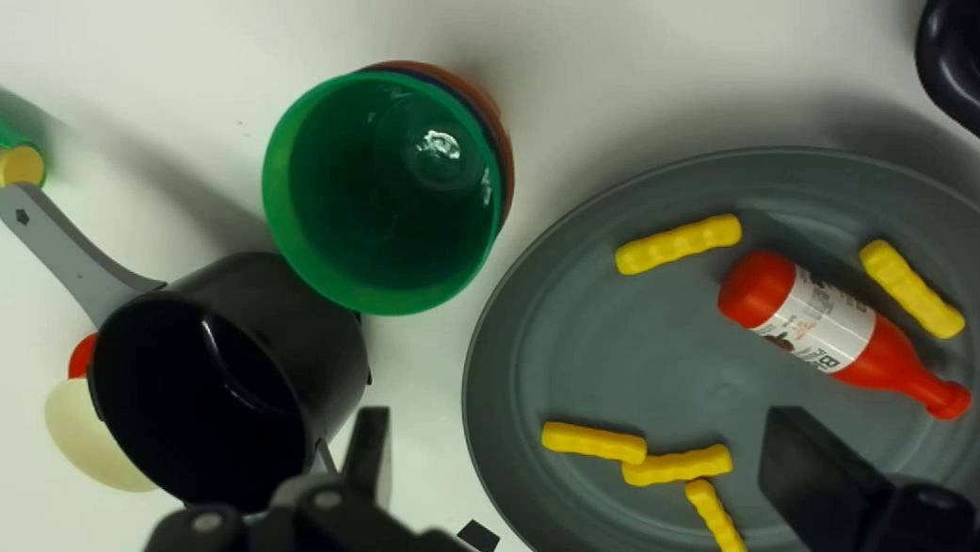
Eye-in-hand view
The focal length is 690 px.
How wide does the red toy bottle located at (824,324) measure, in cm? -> 3.2
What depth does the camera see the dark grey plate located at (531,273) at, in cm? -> 31.1
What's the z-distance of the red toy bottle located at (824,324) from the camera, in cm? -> 28.0
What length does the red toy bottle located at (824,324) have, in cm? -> 10.8
